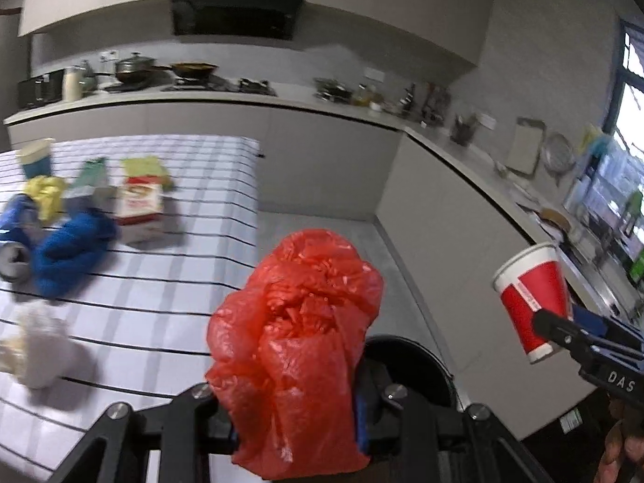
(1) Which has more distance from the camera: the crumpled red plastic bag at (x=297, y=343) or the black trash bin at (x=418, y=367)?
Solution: black trash bin
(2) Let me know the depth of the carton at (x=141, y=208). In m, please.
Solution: 0.277
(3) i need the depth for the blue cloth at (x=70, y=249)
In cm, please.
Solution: 21.5
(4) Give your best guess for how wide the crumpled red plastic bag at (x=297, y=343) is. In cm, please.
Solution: 5.4
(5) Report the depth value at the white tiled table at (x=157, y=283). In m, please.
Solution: 0.247
